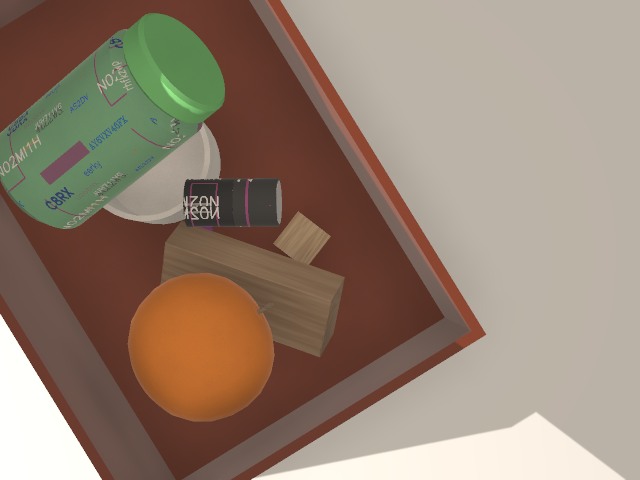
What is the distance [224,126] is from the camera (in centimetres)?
94.3

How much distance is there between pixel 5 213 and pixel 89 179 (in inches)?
5.99

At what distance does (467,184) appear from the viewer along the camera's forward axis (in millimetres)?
945

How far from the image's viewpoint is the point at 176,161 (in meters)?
0.938

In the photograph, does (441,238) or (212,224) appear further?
(441,238)

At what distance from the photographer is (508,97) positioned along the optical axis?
946 mm

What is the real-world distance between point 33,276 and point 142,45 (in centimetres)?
19.2

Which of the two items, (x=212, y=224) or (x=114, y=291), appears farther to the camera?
(x=114, y=291)

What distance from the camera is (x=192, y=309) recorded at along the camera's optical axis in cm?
83.5

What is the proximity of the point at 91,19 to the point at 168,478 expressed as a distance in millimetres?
279

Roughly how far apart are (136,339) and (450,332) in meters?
0.170

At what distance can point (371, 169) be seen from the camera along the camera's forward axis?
779mm

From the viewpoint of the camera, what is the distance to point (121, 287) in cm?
94.2

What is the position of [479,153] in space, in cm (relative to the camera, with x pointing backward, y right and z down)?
(-94.5, 9.7, -5.2)

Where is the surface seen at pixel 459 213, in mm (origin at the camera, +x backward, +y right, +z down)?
(-945, 84, -16)

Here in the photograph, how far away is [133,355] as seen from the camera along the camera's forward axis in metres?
0.849
